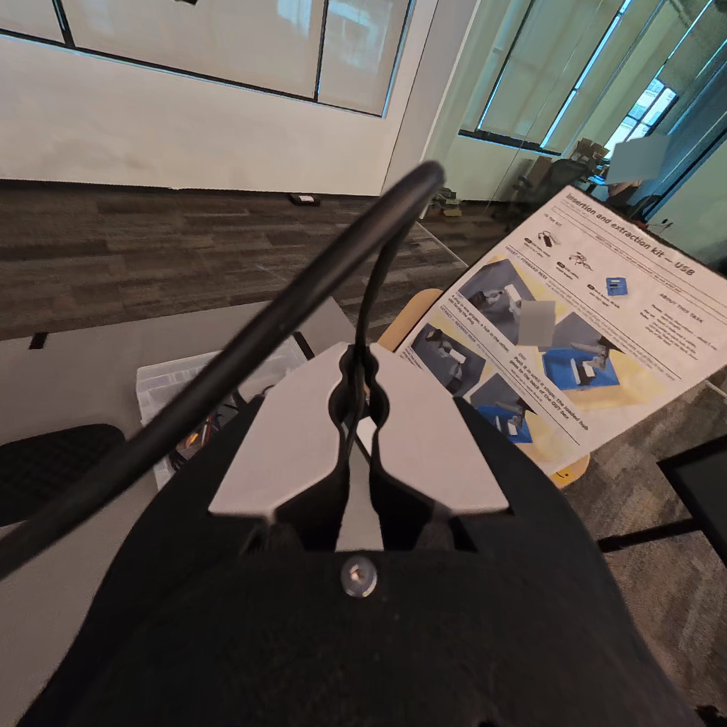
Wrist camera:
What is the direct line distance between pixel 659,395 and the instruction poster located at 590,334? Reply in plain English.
Around 94 mm, point to point.
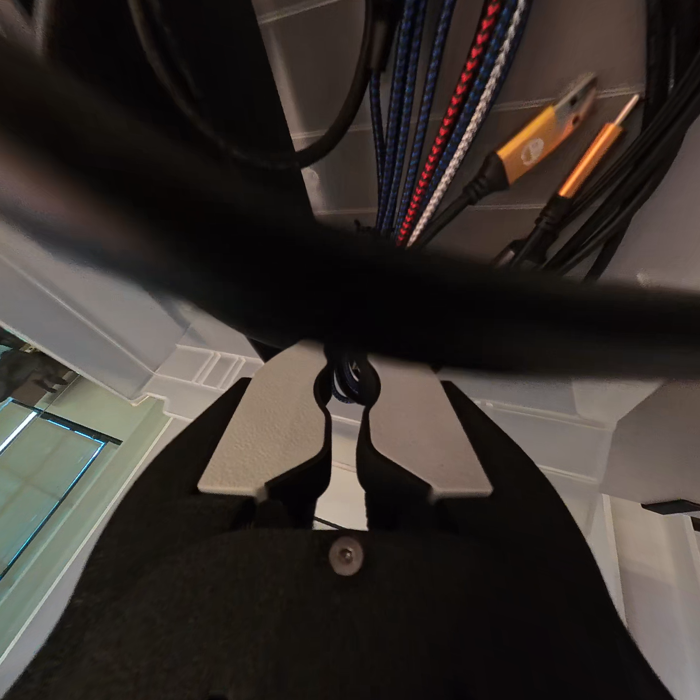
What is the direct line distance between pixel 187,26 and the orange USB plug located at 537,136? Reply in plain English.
Around 99 mm, point to point.
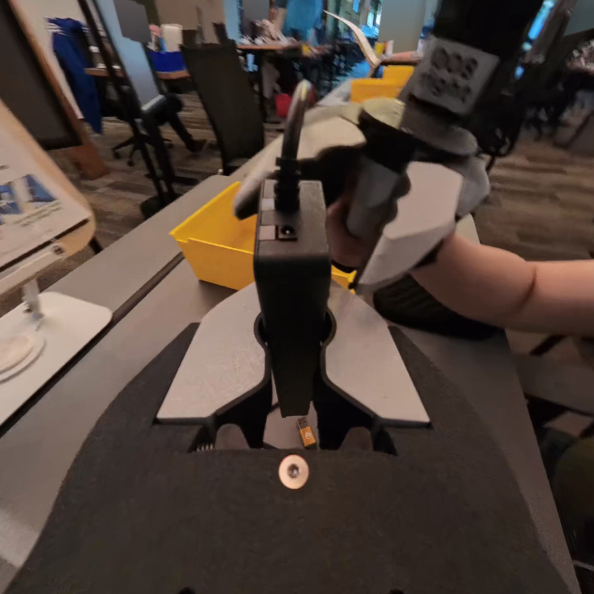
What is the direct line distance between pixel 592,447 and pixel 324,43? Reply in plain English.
Around 6751 mm, point to point.
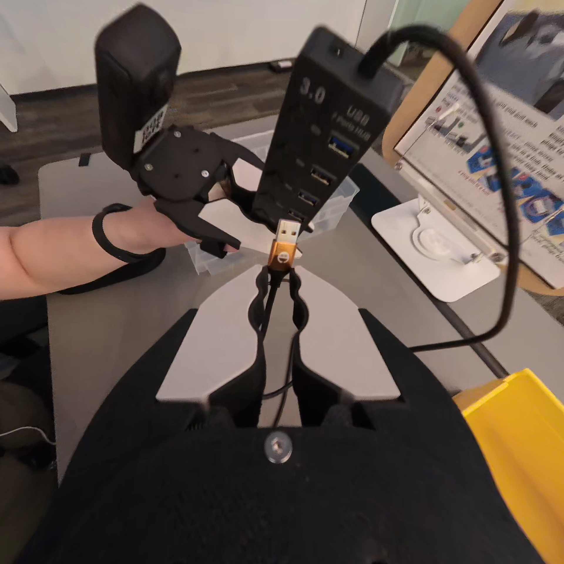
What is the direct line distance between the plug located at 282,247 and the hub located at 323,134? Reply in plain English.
Around 59 mm, point to point.
